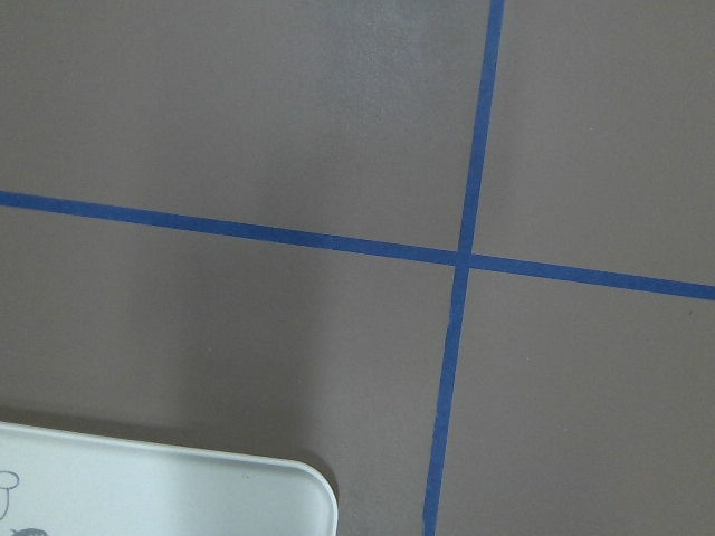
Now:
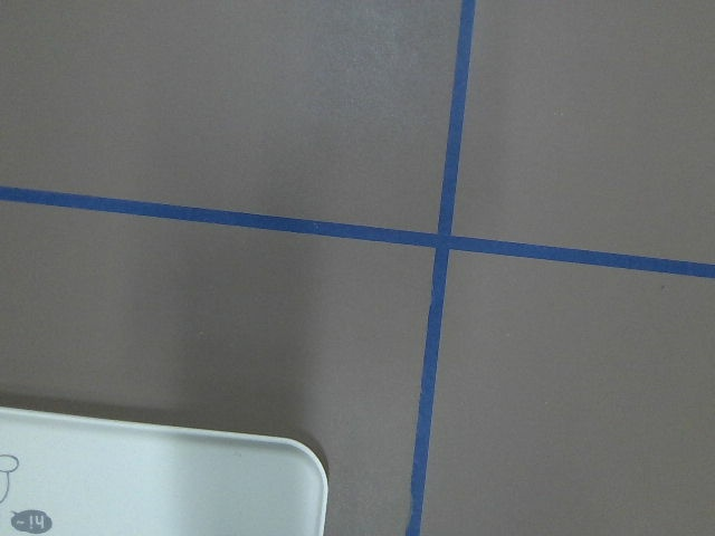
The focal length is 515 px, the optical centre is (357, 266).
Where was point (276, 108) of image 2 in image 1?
[291, 116]
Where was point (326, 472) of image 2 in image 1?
[336, 498]
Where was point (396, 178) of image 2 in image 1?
[415, 192]
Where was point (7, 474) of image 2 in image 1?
[7, 490]
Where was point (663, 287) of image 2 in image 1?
[691, 312]
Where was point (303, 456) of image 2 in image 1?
[312, 480]
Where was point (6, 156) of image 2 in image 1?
[7, 160]
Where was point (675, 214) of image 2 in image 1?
[706, 237]
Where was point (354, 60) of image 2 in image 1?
[375, 67]
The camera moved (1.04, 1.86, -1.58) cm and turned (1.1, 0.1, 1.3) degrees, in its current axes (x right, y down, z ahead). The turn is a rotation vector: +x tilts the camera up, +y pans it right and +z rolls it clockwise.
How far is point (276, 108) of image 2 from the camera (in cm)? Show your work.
Same point in image 1: (291, 116)
Lens distortion: small
Without the rotation = (291, 116) rotated by (-1.1, -0.1, -1.3) degrees = (287, 128)
Shift in y = 128 − 108 = 20 px
Pixels from centre = 128 − 266 = -138 px
Depth = (focal length × move down − pixels from centre × move ahead) ÷ shift = (515 × 1.86 − (-138) × (-1.58)) ÷ 20 = (957.9 − 218.04) ÷ 20 = 739.86 ÷ 20 = 37.0 cm
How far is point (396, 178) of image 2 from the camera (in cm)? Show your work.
Same point in image 1: (415, 192)
Lens distortion: small
Without the rotation = (415, 192) rotated by (-1.1, -0.1, -1.3) degrees = (412, 201)
Shift in y = 201 − 178 = 23 px
Pixels from centre = 201 − 266 = -65 px
Depth = (focal length × move down − pixels from centre × move ahead) ÷ shift = (515 × 1.86 − (-65) × (-1.58)) ÷ 23 = (957.9 − 102.7) ÷ 23 = 855.2 ÷ 23 = 37.2 cm
